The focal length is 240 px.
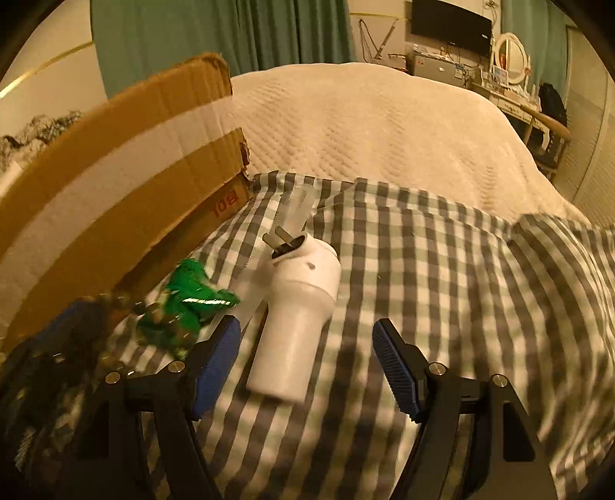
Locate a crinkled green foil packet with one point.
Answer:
[188,304]

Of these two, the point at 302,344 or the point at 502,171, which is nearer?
the point at 302,344

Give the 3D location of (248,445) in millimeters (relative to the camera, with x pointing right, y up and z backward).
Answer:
(-34, -108, -103)

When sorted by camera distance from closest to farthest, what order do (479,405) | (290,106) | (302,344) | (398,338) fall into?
(479,405)
(398,338)
(302,344)
(290,106)

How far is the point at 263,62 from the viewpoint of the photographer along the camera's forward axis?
160.4 cm

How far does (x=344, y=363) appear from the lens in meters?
0.129

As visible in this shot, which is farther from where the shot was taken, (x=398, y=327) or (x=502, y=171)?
(x=502, y=171)

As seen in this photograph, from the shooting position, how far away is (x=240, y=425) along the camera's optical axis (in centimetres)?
11.1

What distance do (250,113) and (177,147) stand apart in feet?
0.686

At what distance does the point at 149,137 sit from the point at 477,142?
16.38 inches

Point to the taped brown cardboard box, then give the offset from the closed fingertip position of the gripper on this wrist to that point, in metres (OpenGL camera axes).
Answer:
(115,185), offset (-0.115, 0.080, 0.027)

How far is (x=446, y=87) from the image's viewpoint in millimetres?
353

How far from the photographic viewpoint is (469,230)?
0.164 metres

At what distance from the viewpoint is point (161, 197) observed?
5.33 inches

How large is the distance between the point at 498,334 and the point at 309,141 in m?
0.259

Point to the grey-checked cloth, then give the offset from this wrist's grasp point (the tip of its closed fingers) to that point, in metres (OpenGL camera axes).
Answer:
(442, 269), offset (0.096, 0.028, -0.022)

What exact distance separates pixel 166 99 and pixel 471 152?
358 millimetres

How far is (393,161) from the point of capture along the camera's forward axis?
230mm

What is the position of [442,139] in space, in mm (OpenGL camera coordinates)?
(189, 165, -261)

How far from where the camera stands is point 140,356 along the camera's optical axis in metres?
0.136
